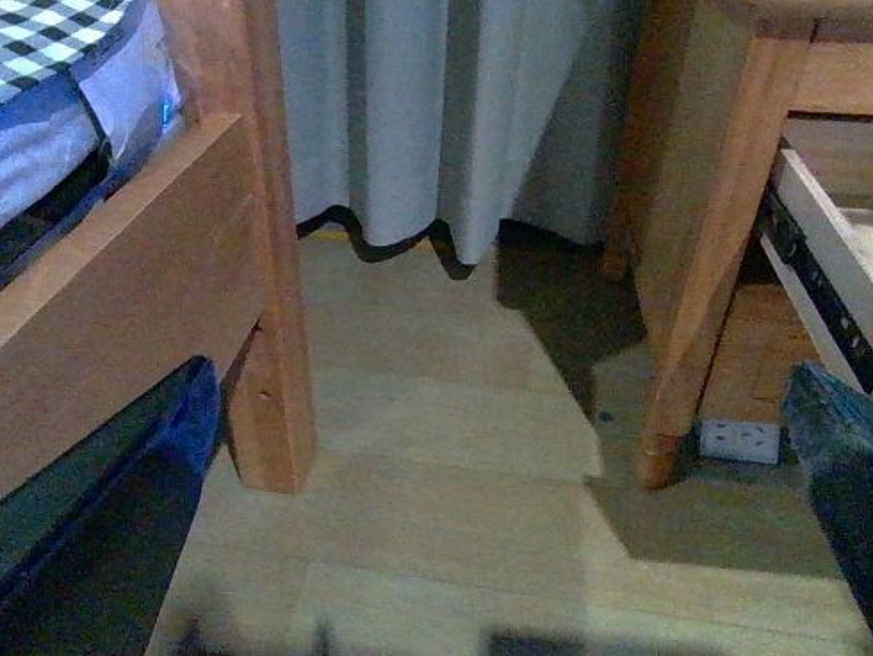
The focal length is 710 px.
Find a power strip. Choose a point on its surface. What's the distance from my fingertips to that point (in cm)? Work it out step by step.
Where the fingertips would meet: at (496, 388), depth ≈ 10.2 cm
Power strip: at (729, 441), depth ≈ 70.3 cm
Ahead = object depth - fingertip depth = 70.3 - 10.2 = 60.1 cm
Right of the fingertips ≈ 28.5 cm
Down from the fingertips ≈ 18.0 cm
Distance = sqrt(ahead^2 + right^2 + down^2) = sqrt(60.1^2 + 28.5^2 + 18.0^2) = 68.9 cm
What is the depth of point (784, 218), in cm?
46.9
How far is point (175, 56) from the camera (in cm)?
44.9
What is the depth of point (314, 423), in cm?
70.9
